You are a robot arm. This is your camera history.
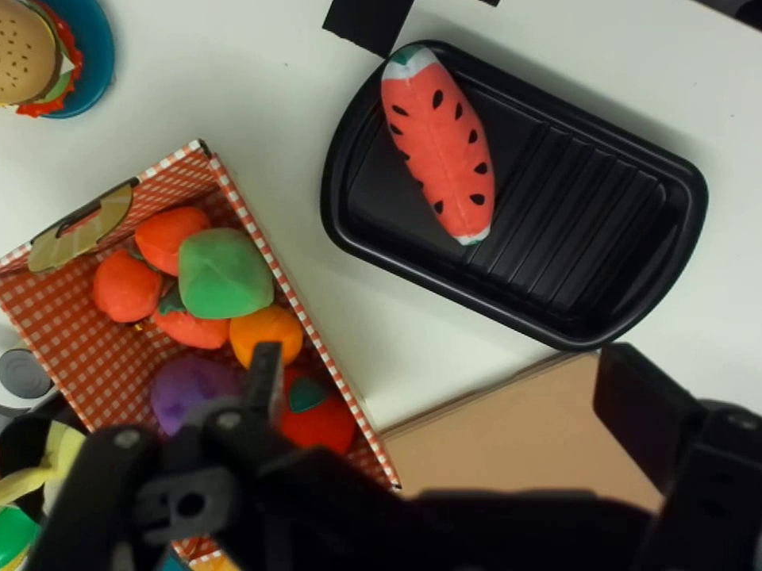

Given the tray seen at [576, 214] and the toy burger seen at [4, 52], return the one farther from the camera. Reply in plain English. Comparing the toy burger seen at [4, 52] and the tray seen at [576, 214], the more distant object is the tray.
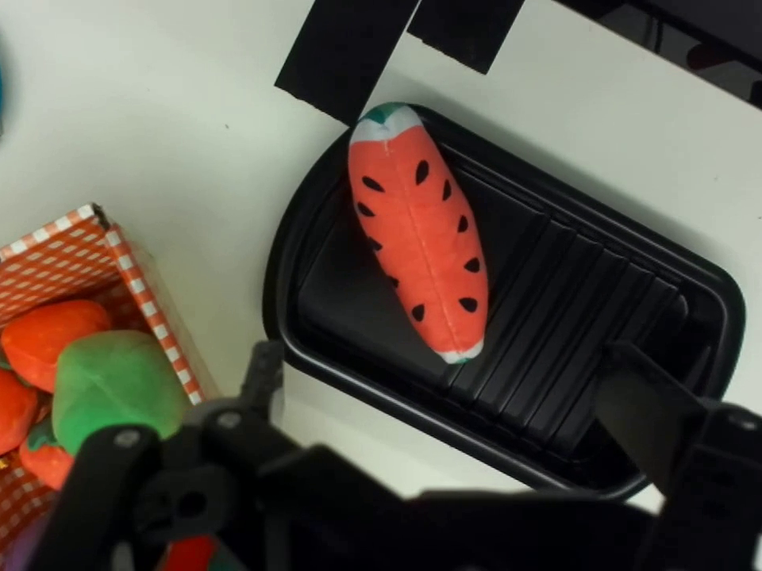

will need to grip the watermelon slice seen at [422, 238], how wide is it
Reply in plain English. The watermelon slice seen at [422, 238] measures 2.1in across.
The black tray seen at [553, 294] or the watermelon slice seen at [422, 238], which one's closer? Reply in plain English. Of the two, the watermelon slice seen at [422, 238] and the black tray seen at [553, 294], the one nearest the camera is the watermelon slice.
